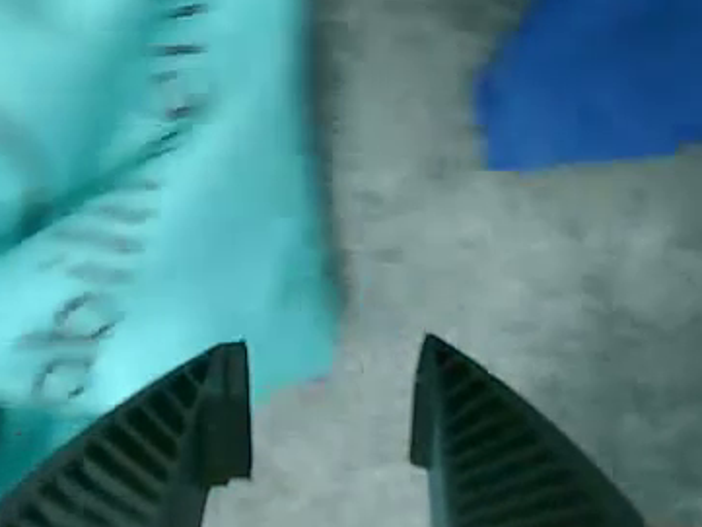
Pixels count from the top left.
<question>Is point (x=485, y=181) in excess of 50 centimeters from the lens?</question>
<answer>No</answer>
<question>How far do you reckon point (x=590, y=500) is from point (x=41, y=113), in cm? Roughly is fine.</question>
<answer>Straight line: 12 centimeters.</answer>
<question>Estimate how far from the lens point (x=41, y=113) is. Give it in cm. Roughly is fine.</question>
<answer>The camera is 16 centimeters from point (x=41, y=113).</answer>
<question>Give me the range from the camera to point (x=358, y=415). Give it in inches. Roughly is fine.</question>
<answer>Roughly 9 inches from the viewpoint.</answer>
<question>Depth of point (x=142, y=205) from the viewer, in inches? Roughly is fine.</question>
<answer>Its depth is about 7 inches.</answer>
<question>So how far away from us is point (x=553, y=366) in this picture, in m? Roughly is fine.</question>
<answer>Its depth is about 0.23 meters.</answer>
